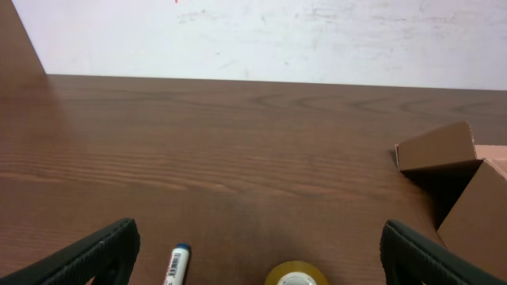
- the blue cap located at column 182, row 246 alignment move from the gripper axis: left 0.067m, then down 0.119m
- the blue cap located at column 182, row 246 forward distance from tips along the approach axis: 0.101m
